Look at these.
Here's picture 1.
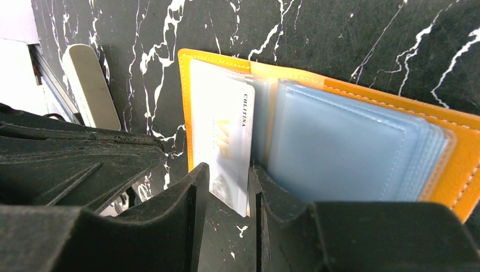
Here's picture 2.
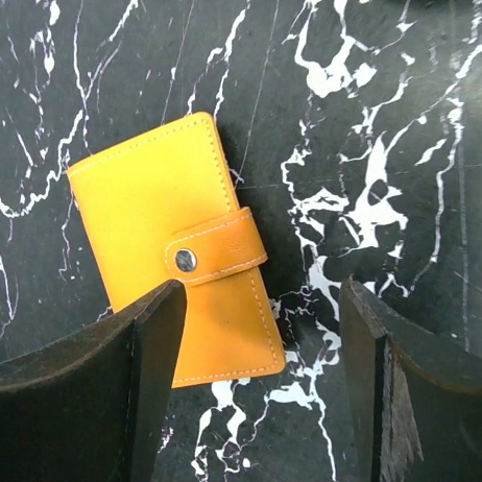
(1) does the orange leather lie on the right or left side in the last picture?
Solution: Left.
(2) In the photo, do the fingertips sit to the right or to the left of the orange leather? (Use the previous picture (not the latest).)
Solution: Left.
